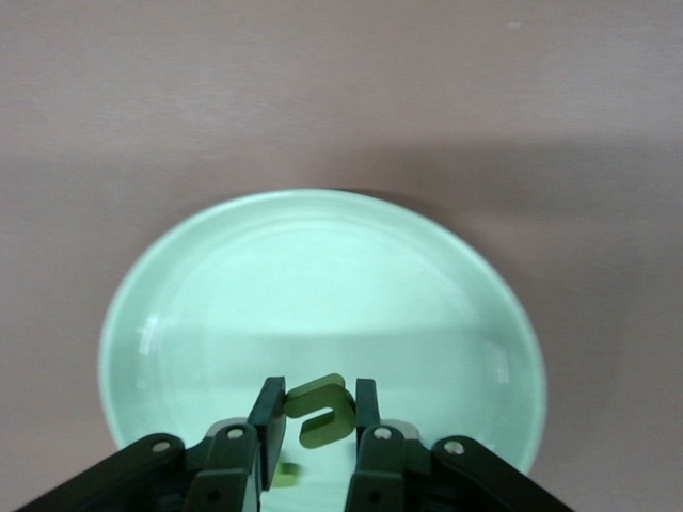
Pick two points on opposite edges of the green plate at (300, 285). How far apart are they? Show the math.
Physical size ≈ 18.0 cm
Edge pixels: (109, 311), (534, 337)
Apparent size = √((534 - 109)² + (337 - 311)²) = 426 px
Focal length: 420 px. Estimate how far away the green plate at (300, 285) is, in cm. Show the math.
Distance = focal length × physical size / apparent size = 420 × 18.0 / 426 = 17.7 cm
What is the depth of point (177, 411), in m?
0.216
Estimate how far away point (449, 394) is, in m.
0.204
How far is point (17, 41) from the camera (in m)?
0.176
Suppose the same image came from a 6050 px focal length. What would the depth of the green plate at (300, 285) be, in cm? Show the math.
Distance = focal length × physical size / apparent size = 6050 × 18.0 / 426 = 255.6 cm
